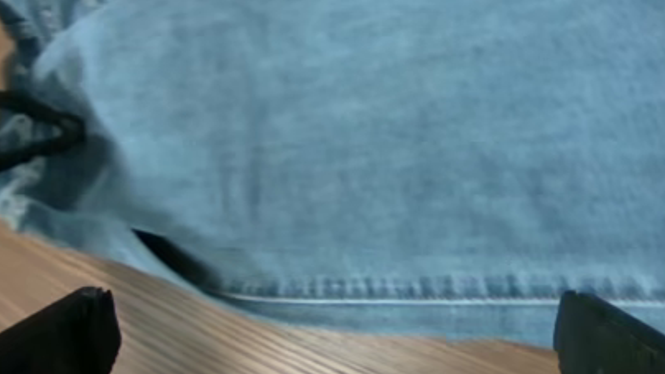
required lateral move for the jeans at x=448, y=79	right
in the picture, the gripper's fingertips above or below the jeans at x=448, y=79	below
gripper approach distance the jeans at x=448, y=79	6 in
